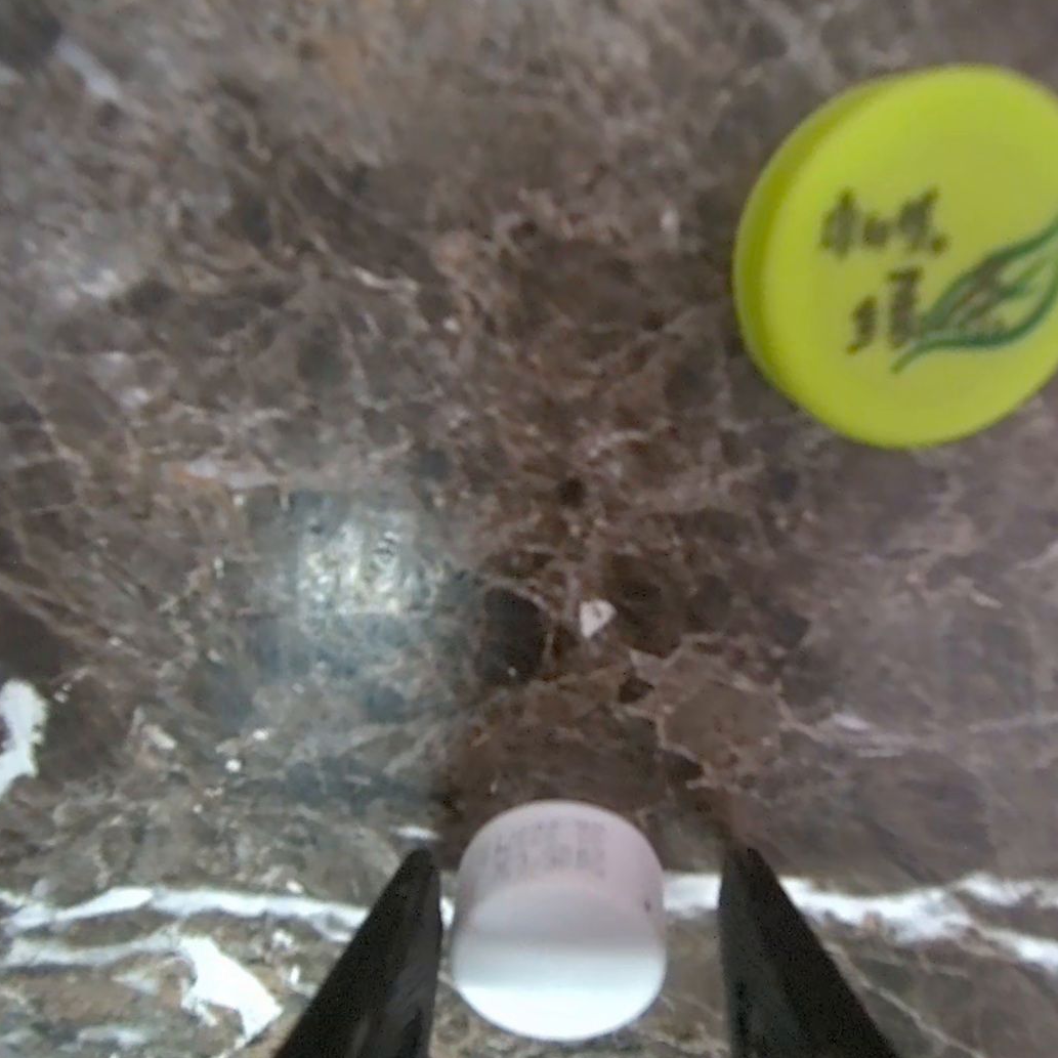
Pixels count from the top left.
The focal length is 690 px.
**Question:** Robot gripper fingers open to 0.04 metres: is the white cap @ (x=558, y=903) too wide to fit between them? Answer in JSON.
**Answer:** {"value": false}

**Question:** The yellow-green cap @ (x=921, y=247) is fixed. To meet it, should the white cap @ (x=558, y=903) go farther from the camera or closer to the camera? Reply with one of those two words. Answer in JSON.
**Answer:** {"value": "closer"}

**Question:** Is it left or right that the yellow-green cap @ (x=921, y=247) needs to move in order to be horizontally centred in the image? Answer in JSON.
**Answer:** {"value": "left"}

